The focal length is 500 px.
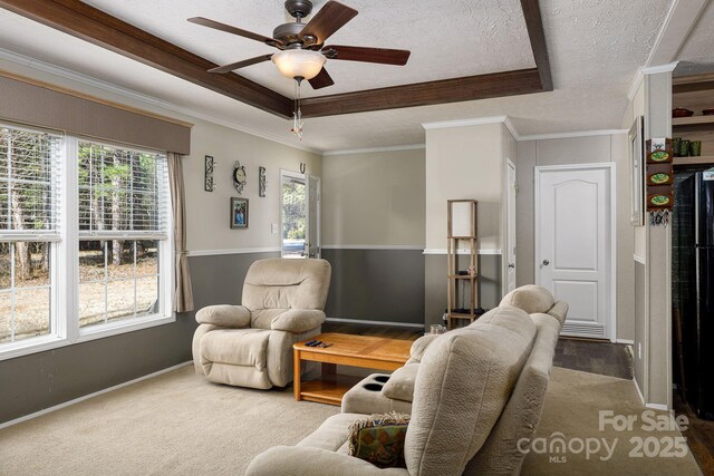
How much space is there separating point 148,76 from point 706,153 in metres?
4.32

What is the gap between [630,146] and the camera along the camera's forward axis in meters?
4.38

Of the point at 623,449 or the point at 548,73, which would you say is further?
the point at 548,73

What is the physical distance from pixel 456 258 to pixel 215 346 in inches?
104

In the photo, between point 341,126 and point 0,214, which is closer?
point 0,214

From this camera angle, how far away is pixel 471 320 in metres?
4.95

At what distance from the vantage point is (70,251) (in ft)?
12.0

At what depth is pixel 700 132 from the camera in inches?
152

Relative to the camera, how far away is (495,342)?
1413 millimetres

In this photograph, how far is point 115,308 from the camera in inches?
162

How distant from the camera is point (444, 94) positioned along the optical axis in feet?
13.8

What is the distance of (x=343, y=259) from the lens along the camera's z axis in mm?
6992

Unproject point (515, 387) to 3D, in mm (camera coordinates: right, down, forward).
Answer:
(455, 428, 1426)

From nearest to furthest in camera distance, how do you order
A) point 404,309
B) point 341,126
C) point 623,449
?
point 623,449, point 341,126, point 404,309

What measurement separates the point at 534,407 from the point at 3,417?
133 inches

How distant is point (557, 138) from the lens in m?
5.84

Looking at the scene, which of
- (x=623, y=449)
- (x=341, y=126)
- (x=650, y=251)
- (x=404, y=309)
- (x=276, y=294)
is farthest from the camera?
(x=404, y=309)

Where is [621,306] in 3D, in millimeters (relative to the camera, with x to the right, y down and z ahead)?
(2975, 764, 5590)

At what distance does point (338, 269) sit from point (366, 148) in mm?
1716

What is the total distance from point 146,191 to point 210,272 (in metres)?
1.06

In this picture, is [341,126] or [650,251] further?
[341,126]

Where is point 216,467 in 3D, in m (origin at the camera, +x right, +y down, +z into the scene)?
(-0.74, 1.22, 2.63)

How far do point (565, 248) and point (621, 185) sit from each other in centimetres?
92
